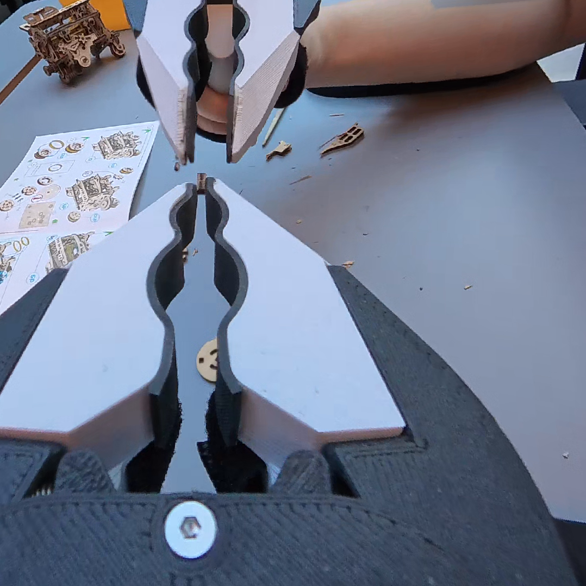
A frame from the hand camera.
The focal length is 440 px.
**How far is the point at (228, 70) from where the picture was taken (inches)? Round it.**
approx. 9 inches

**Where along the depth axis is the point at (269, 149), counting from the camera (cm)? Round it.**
approx. 37 centimeters

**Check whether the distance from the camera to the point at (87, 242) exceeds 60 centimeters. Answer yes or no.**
no

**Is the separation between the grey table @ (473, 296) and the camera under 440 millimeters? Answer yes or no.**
yes

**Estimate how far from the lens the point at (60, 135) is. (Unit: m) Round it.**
approx. 0.41 meters

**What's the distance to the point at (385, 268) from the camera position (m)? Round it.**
approx. 0.29 meters

